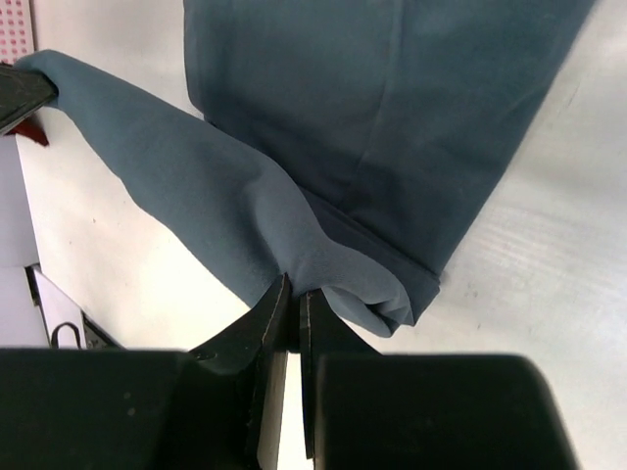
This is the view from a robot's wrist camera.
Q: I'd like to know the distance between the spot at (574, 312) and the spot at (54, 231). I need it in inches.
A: 30.0 inches.
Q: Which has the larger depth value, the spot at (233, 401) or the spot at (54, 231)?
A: The spot at (54, 231).
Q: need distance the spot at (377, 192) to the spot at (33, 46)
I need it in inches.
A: 21.8 inches.
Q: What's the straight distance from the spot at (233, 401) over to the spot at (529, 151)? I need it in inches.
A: 8.6 inches.
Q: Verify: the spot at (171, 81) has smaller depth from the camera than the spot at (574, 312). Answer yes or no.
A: No.
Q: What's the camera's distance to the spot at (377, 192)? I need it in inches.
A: 10.1 inches.
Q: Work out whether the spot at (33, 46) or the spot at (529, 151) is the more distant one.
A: The spot at (33, 46).
